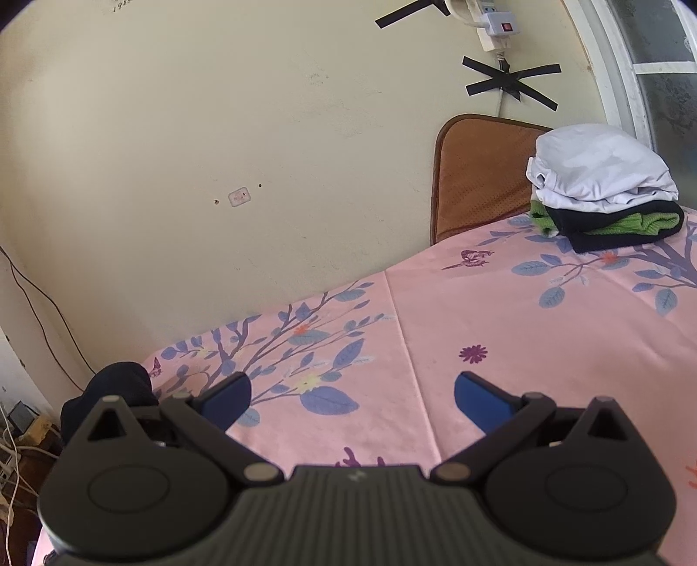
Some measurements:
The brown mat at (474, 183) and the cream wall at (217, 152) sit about 16.7 in from each other.
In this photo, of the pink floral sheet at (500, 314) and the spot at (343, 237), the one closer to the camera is the pink floral sheet at (500, 314).
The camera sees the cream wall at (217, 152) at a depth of 17.7 in.
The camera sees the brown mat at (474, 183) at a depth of 19.4 in.
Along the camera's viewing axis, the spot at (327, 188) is 19.4 in out.
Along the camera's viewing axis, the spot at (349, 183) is 19.4 in out.
